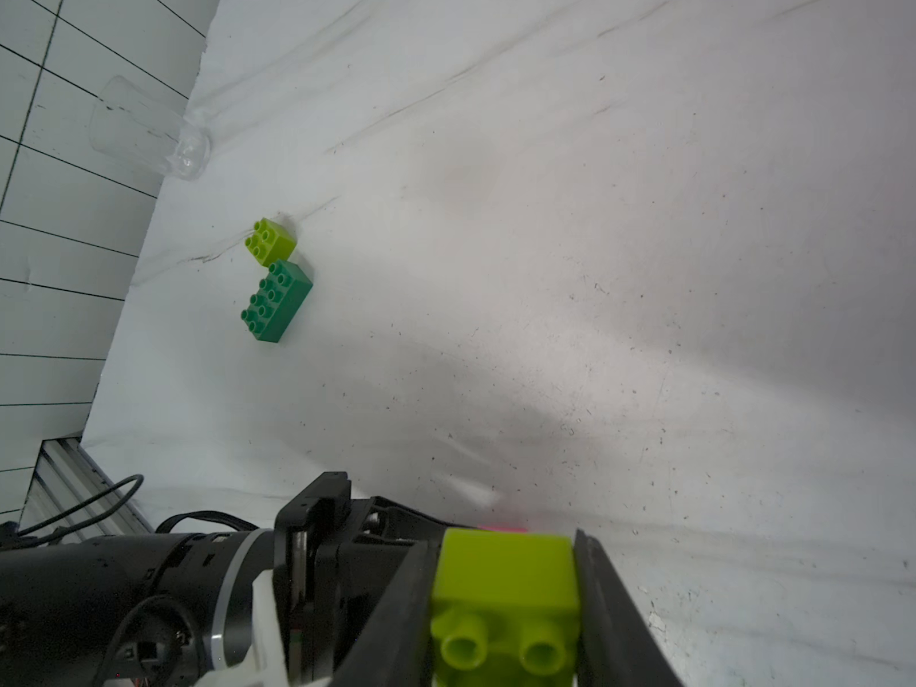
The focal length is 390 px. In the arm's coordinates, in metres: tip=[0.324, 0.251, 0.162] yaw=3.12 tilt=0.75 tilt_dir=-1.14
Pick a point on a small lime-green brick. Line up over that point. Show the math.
Small lime-green brick: at (504, 597)
Going straight down, the gripper lands at: (505, 563)
Error right in the picture ≈ 0.008 m
Error up in the picture ≈ 0.000 m
Picture right, in the arm's axes = (cos(yaw), sin(yaw)) = (cos(3.12), sin(3.12)) = (-1.000, 0.022)
Picture up, in the arm's axes = (-sin(yaw), cos(yaw)) = (-0.022, -1.000)
Move = error right * picture right + error up * picture up = 0.008 * (-1.000, 0.022) + 0.000 * (-0.022, -1.000) = (-0.008, 0.000) m
Goal = tip + move = (0.324, 0.251) + (-0.008, 0.000) = (0.316, 0.251) m
Distance to move = sqrt((-0.008)^2 + 0.000^2) = 0.008 m
Lined up before the move (within 0.02 m)? 0.008 < 0.02, so yes
